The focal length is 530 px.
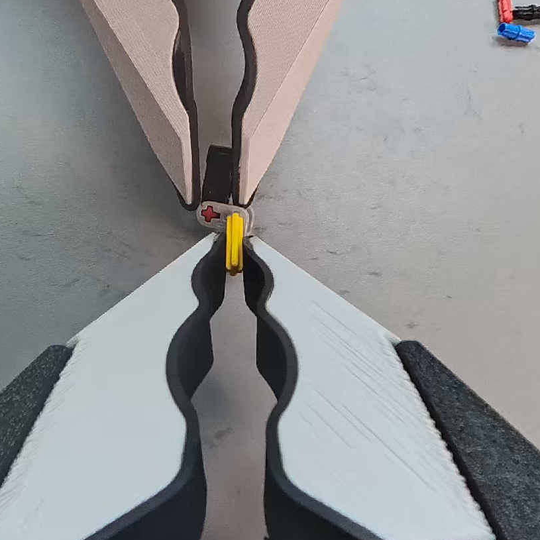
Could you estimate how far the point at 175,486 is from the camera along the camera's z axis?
6.8 cm

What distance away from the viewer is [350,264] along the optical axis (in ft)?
0.607

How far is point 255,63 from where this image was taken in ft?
0.448

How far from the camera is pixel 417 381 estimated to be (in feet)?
0.291

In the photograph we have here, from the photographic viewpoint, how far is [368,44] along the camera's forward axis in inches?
8.59

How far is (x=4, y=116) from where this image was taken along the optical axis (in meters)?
0.173

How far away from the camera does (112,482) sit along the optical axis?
69mm
